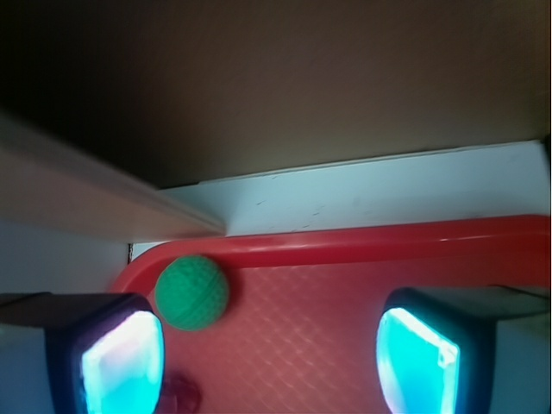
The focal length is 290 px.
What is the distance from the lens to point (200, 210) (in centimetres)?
19.7

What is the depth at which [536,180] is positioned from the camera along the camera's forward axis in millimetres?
149

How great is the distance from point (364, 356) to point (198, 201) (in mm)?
141

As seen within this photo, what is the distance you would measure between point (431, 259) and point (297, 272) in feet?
0.246

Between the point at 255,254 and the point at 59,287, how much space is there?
0.118m

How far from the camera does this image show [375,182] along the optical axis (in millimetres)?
173

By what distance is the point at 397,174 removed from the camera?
17.1 centimetres

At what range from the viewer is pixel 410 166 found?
0.556 feet

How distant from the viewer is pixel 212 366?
0.570 feet

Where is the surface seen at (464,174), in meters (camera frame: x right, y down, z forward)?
(0.119, -0.022, 0.161)

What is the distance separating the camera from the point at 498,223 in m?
0.136

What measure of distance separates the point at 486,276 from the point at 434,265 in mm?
28

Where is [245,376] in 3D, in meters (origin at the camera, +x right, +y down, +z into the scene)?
(-0.010, 0.100, 0.168)

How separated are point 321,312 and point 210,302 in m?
0.064

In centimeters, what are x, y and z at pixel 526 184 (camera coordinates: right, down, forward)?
(15.3, -1.6, 15.0)

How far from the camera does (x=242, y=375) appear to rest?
0.169 metres

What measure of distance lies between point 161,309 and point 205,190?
83mm

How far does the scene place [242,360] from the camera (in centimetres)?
17.0
